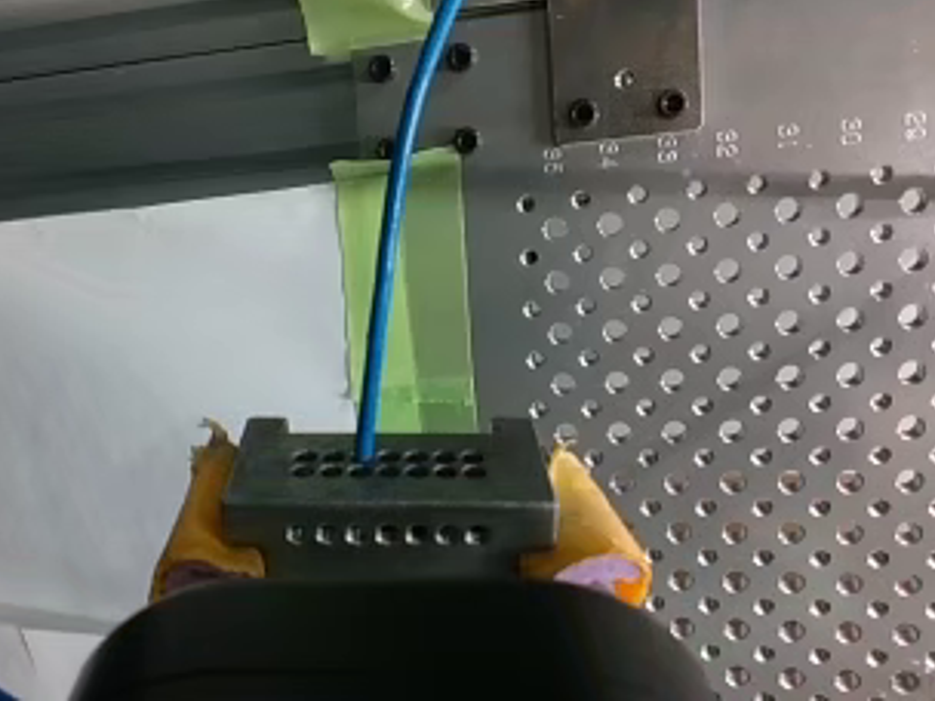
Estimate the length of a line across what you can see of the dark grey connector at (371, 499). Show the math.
True size ≈ 4.1 cm
Endpoints: (226, 499), (552, 499)
Size in pixels = 552 - 226 = 326 px
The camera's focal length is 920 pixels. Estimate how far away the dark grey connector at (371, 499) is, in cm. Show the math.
Distance = focal length · true size / size in pixels = 920 · 4.1 / 326 = 11.6 cm
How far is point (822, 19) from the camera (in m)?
0.312
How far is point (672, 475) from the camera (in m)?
0.359
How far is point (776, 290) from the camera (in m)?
0.333
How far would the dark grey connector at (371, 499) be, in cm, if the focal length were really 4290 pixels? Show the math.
Distance = focal length · true size / size in pixels = 4290 · 4.1 / 326 = 54.0 cm
